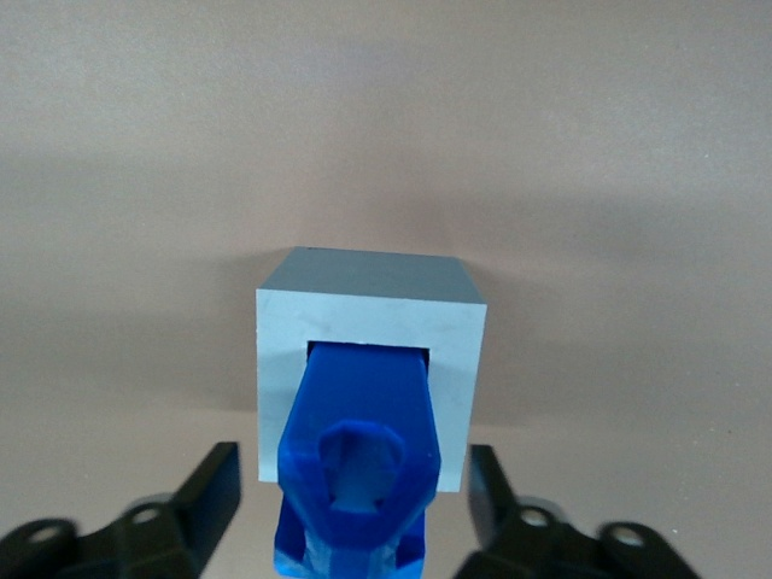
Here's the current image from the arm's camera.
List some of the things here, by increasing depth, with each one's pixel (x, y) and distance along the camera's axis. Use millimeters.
blue plastic object: [358, 467], 135 mm
light blue box: [430, 303], 180 mm

